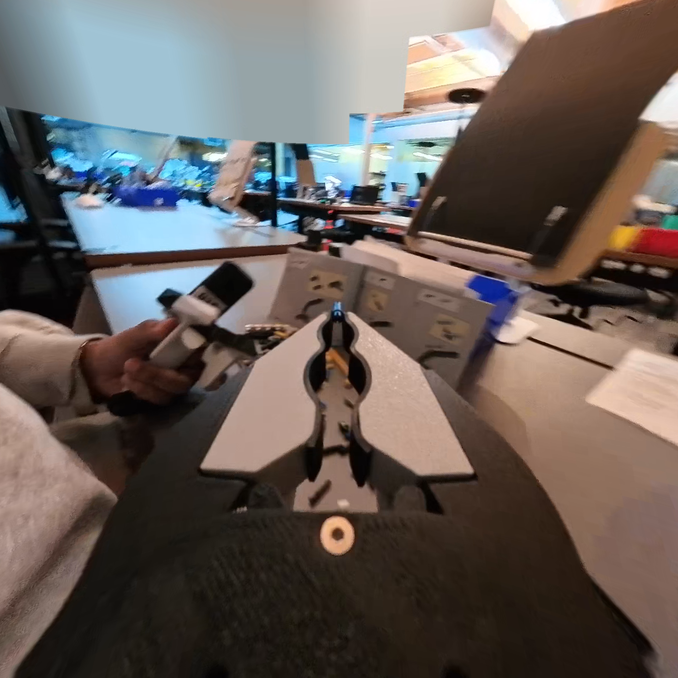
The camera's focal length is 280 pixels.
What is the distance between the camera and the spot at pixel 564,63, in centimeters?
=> The camera is 48cm from the spot at pixel 564,63.
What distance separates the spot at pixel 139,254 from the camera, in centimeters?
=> About 75cm from the camera.
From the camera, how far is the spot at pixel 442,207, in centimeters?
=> 56cm from the camera.
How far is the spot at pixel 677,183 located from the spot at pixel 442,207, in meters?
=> Straight line: 5.43m.
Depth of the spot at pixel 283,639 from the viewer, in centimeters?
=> About 4cm from the camera.
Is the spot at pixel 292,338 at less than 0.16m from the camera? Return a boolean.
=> True
